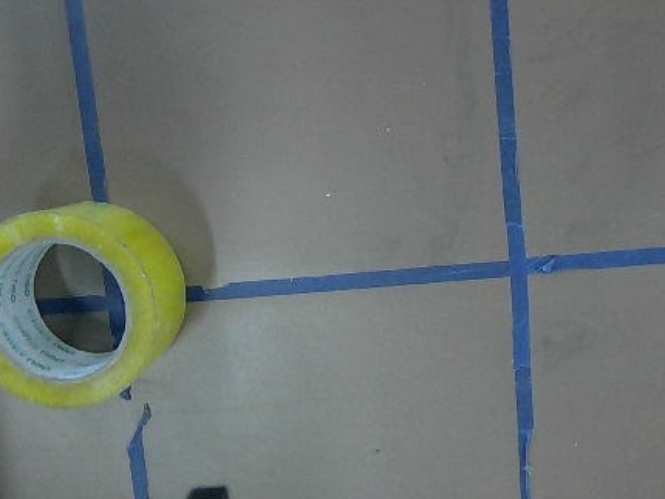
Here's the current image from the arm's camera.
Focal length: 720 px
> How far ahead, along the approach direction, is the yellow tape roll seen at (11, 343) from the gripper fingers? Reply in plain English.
248 mm in the pointing direction.
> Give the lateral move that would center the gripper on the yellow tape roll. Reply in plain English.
Probably 230 mm to the left.
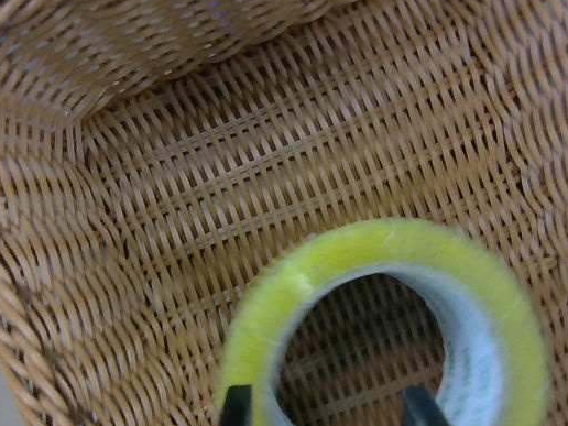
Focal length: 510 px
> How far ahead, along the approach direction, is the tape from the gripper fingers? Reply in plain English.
42 mm in the pointing direction.
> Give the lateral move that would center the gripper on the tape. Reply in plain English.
Probably 69 mm to the right.
